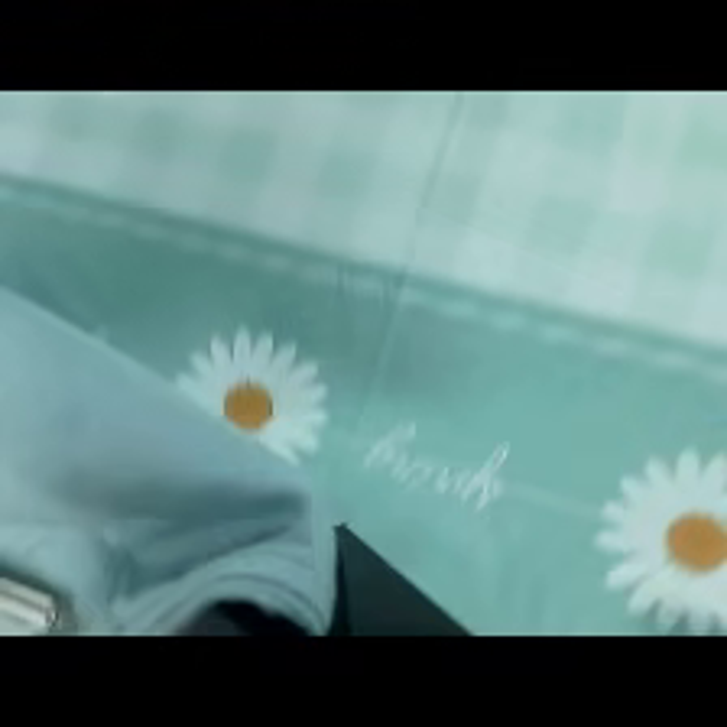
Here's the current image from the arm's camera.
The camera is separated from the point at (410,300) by 21 inches.
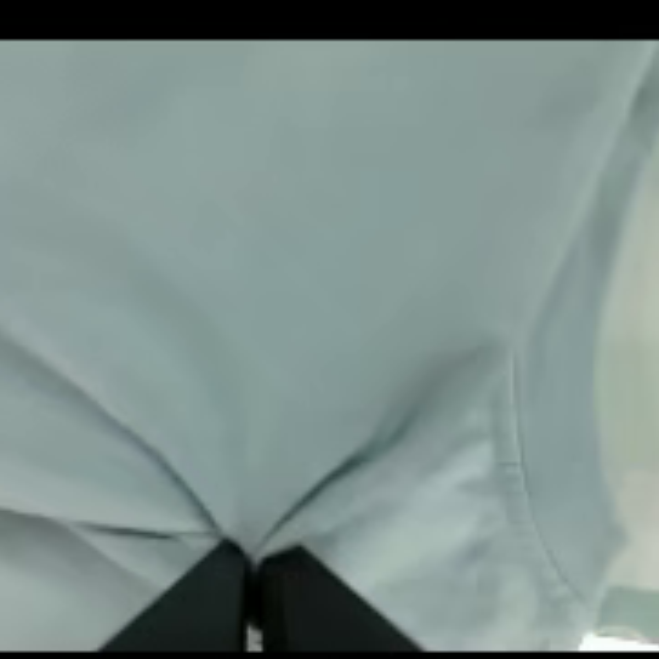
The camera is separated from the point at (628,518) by 10 inches.
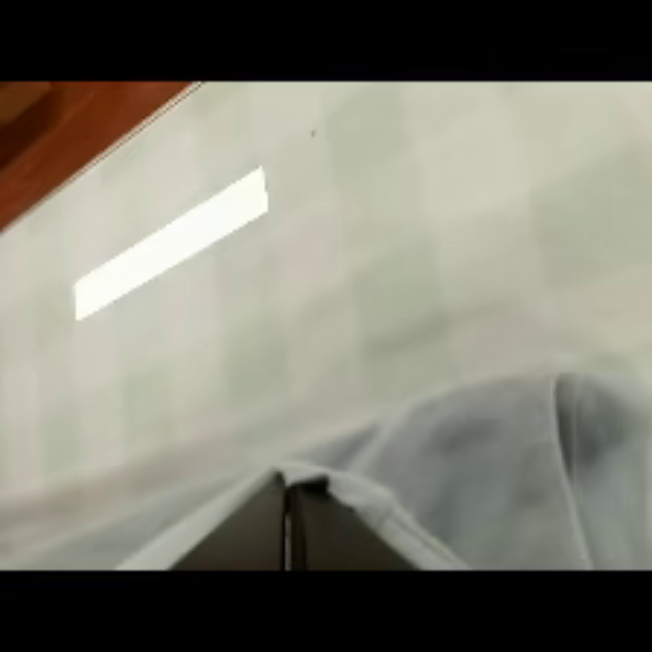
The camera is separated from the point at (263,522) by 6 inches.
